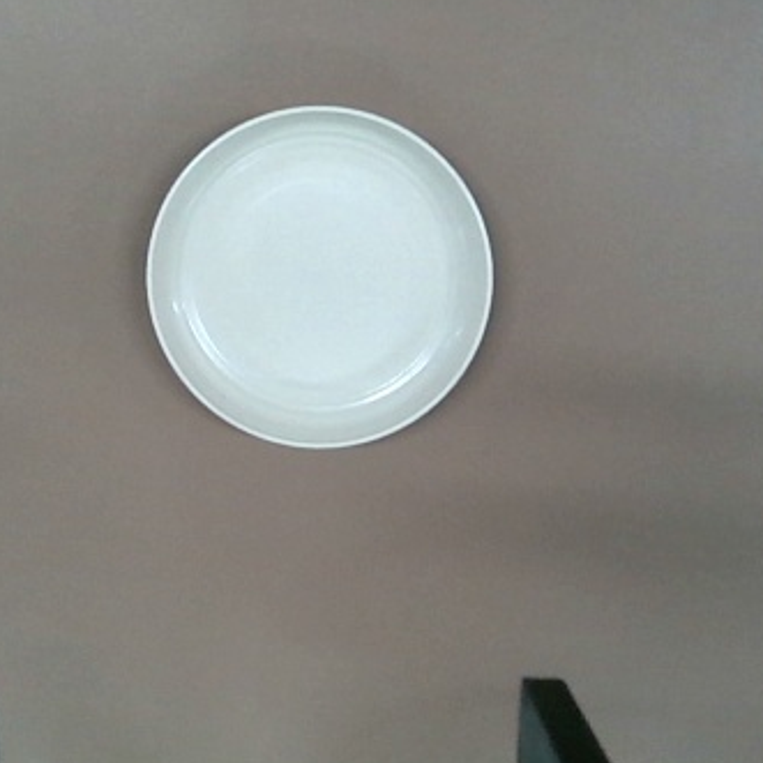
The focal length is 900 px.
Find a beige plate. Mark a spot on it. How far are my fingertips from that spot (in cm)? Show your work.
Where the fingertips would meet: pixel (265, 697), depth ≈ 16.4 cm
Beige plate: pixel (319, 273), depth ≈ 53.1 cm
Ahead = object depth - fingertip depth = 53.1 - 16.4 = 36.7 cm
Right of the fingertips ≈ 0.8 cm
Down from the fingertips ≈ -11.9 cm
Straight-line distance = √(ahead² + right² + down²) = √(36.7² + 0.8² + (-11.9)²) = 38.6 cm
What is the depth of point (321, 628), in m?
0.60
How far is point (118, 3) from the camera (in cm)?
49.8
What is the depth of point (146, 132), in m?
0.52
